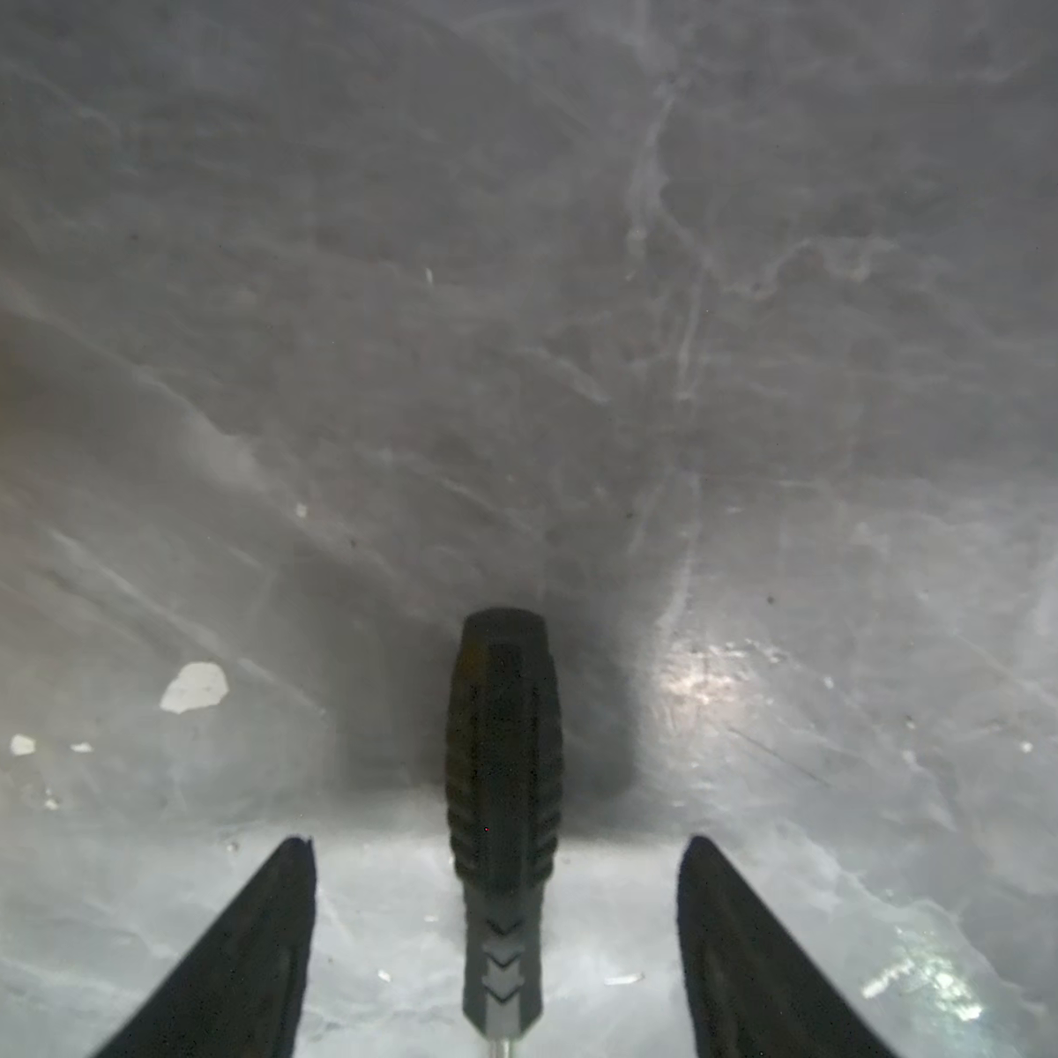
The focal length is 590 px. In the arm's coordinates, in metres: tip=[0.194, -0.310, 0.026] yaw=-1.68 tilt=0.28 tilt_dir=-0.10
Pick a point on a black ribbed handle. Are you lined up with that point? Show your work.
Black ribbed handle: at (507, 718)
Going straight down, the gripper lands at: (504, 873)
Offset right in the image ≈ 0.001 m
Offset up in the image ≈ 0.025 m
Image right, in the arm's axes = (cos(yaw), sin(yaw)) = (cos(-1.68), sin(-1.68)) = (-0.109, -0.994)
Image up, in the arm's axes = (-sin(yaw), cos(yaw)) = (0.994, -0.109)
Move = offset right × image right + offset up × image up = 0.001 × (-0.109, -0.994) + 0.025 × (0.994, -0.109) = (0.025, -0.004) m
Goal = tip + move = (0.194, -0.310) + (0.025, -0.004) = (0.219, -0.314) m
Length of the move = √(0.025² + (-0.004)²) = 0.025 m
Lined up (within 0.02 m)? 0.025 ≥ 0.02, so no
